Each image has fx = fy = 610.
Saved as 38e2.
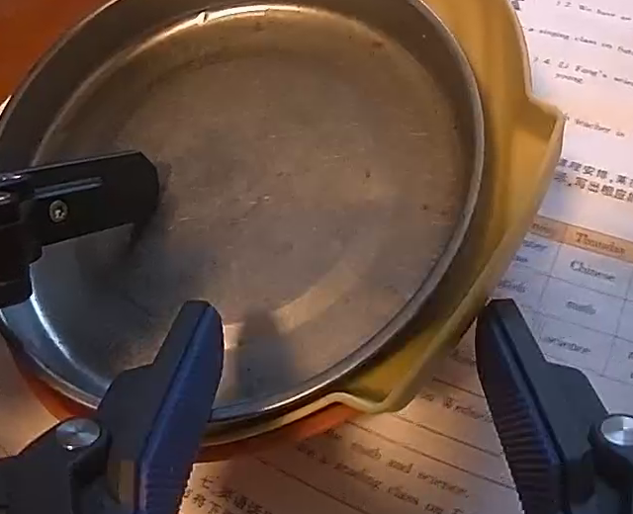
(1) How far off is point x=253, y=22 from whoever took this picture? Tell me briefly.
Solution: Looks like 17.8 centimetres.
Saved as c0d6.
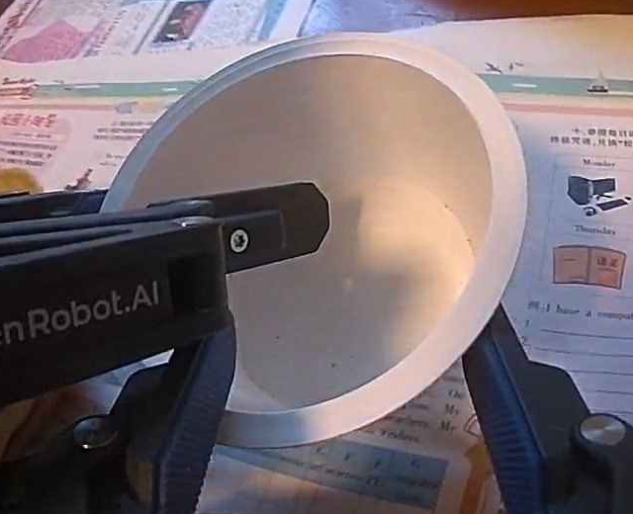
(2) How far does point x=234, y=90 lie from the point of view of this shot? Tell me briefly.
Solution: Maybe 16.1 centimetres.
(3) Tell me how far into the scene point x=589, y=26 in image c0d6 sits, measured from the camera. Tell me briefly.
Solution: Roughly 25.0 centimetres from the viewpoint.
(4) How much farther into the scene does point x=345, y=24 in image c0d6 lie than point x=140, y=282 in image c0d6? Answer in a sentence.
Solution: That's about 22.9 centimetres.
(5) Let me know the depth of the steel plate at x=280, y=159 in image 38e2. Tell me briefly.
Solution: Somewhere near 16.1 centimetres.
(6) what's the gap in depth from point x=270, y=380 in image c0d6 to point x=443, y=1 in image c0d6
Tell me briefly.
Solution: 13.9 centimetres behind.
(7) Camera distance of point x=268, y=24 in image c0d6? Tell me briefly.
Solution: Maybe 33.7 centimetres.
